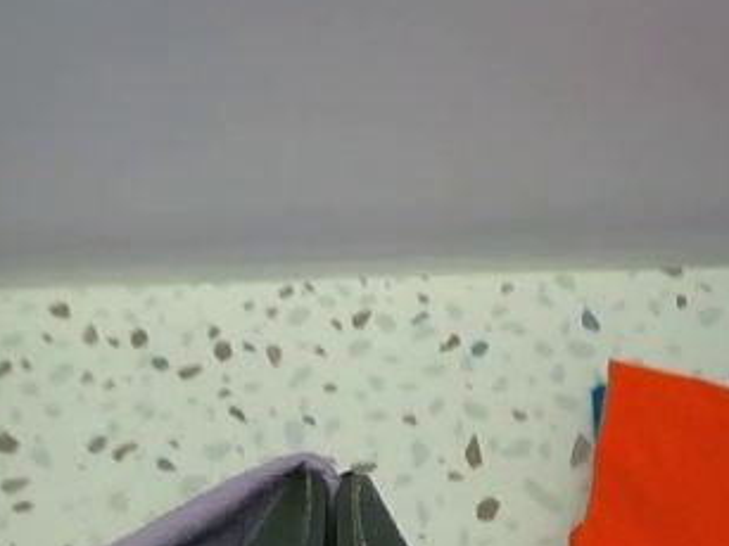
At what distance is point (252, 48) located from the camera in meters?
0.639

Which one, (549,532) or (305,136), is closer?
(549,532)

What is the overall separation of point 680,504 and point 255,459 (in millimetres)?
288

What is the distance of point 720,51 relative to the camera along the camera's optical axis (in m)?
0.641

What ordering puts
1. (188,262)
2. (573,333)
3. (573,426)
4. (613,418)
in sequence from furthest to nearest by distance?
(188,262)
(573,333)
(573,426)
(613,418)

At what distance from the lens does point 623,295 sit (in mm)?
738

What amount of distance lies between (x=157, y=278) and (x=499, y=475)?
0.328 m

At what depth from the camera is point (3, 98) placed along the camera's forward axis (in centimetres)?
66.6

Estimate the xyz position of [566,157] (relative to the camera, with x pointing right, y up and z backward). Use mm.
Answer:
(149, 84, -711)

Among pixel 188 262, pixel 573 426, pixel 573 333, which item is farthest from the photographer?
pixel 188 262

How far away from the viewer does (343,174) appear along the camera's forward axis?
72.2cm

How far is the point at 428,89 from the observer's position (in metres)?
0.663

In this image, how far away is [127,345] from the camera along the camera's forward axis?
0.733 metres

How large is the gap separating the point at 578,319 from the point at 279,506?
2.064ft

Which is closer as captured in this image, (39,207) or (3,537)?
(3,537)

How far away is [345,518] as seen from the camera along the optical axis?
0.382 ft

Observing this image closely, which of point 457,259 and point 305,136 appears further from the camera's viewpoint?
point 457,259

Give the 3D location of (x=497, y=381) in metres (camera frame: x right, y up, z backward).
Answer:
(0.098, -0.081, -0.692)

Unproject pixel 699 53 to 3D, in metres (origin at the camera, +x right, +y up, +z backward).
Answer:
(0.221, 0.144, -0.643)

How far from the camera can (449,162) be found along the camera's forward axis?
0.712 m

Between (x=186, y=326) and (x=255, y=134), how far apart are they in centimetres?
16.3

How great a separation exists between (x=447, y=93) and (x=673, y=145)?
0.571 ft

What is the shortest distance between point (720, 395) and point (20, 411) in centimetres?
50.4
